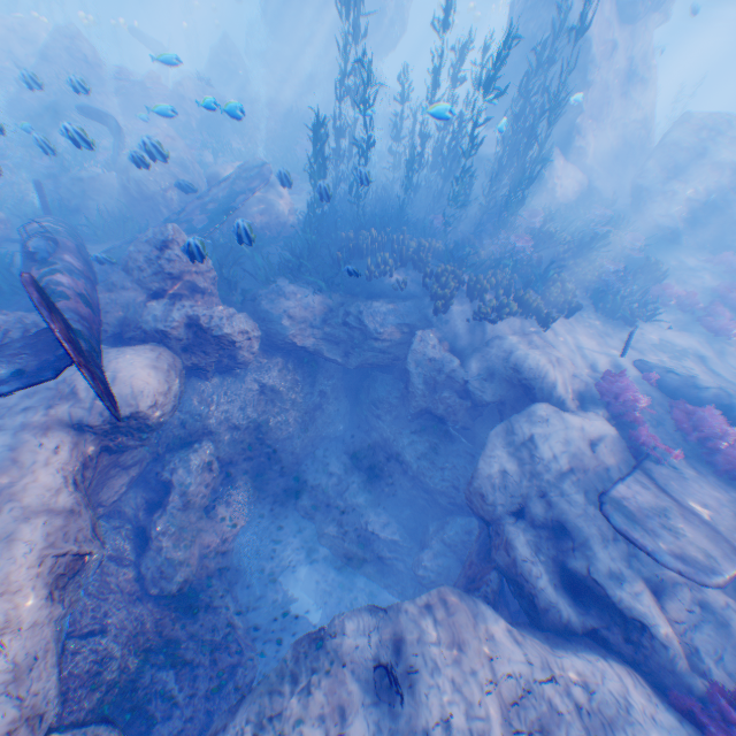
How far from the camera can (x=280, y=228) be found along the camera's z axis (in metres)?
13.8

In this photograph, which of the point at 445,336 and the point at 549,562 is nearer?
the point at 549,562

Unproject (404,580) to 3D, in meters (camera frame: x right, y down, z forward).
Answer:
(1.14, 6.69, 11.61)

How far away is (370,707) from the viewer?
208 inches

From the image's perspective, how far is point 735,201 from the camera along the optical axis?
16.4m

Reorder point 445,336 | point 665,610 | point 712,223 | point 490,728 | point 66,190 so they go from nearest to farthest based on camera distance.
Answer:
point 490,728, point 665,610, point 445,336, point 66,190, point 712,223

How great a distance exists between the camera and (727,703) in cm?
530

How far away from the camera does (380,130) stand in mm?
29469

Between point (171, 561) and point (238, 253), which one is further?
point (238, 253)

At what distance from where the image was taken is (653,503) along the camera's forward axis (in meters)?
6.48

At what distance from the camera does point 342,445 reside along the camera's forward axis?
13.5m

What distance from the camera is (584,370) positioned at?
998 centimetres

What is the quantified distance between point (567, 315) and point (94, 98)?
79.0 feet

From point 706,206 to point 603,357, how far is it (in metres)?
12.8

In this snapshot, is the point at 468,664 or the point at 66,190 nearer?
the point at 468,664

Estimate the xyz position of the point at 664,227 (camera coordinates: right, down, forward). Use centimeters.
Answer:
(1337, -636, 1661)

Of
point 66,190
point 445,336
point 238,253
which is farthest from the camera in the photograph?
point 66,190

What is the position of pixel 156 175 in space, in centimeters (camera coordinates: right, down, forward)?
(-753, -687, 1312)

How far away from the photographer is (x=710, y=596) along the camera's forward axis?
633 cm

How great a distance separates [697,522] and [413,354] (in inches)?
264

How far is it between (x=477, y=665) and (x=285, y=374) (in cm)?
797

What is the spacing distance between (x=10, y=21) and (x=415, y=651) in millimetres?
37734

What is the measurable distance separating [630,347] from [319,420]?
10.1m
